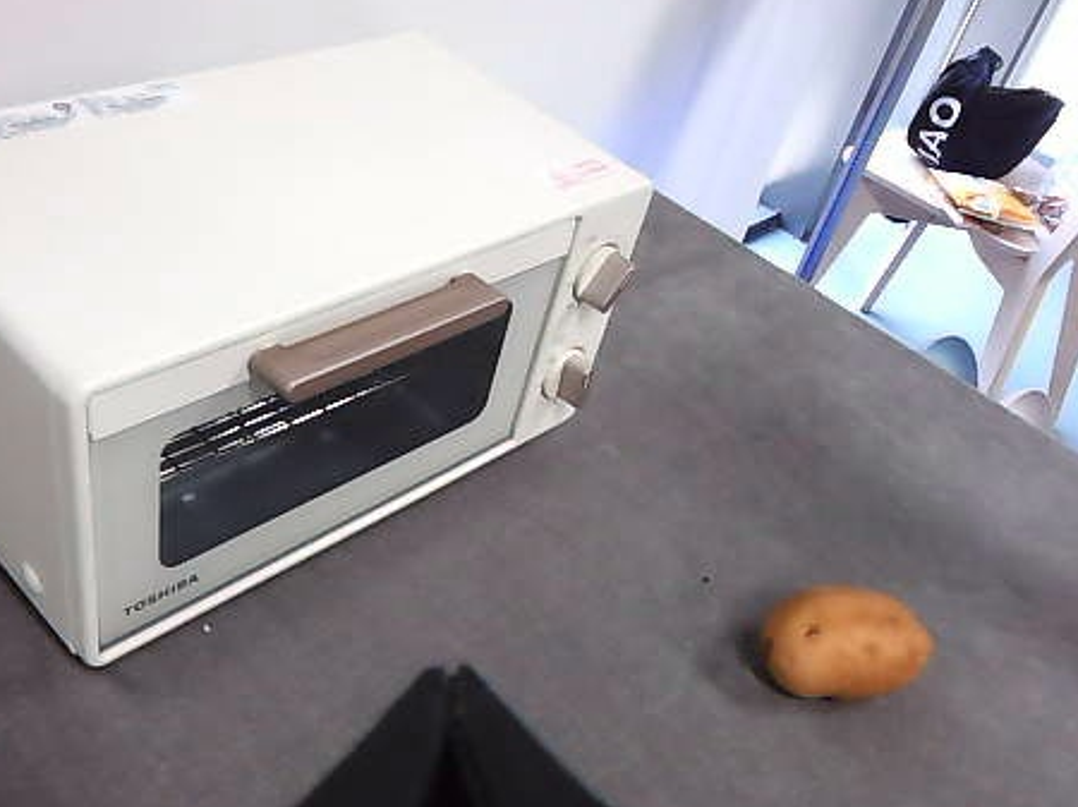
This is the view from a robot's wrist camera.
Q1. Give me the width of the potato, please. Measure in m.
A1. about 0.06 m

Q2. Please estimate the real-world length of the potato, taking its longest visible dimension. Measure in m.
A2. about 0.09 m

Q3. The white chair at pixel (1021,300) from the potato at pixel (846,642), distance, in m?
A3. about 1.47 m

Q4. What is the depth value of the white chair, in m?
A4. about 1.81 m

